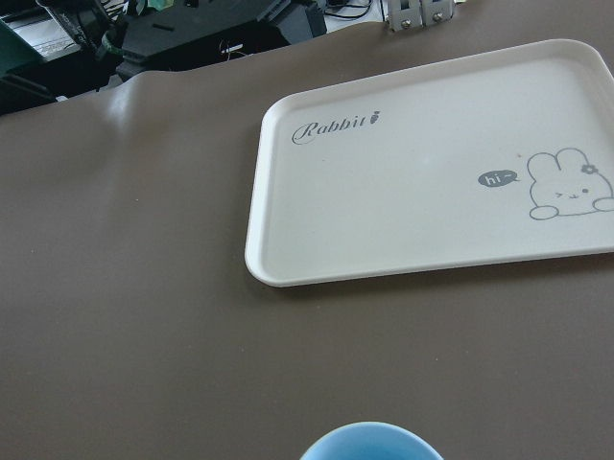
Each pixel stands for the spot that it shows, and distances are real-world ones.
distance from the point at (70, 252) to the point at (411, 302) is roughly 33 cm
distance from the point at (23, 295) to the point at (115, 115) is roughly 25 cm
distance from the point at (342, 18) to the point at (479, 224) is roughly 53 cm
